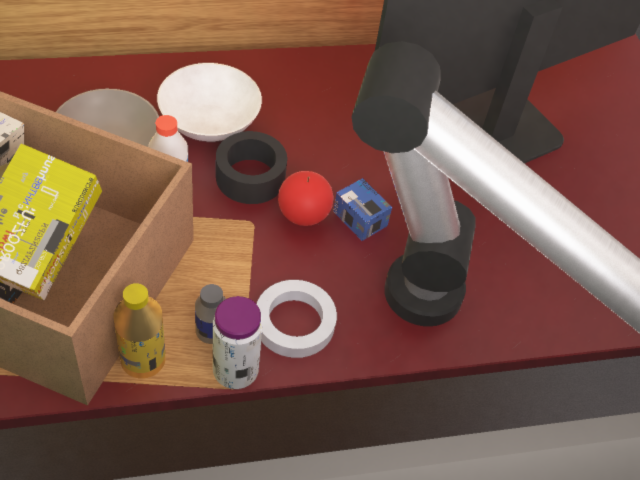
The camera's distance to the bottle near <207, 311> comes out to 1.18 m.
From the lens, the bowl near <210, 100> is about 1.52 m away.
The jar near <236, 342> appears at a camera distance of 1.10 m.
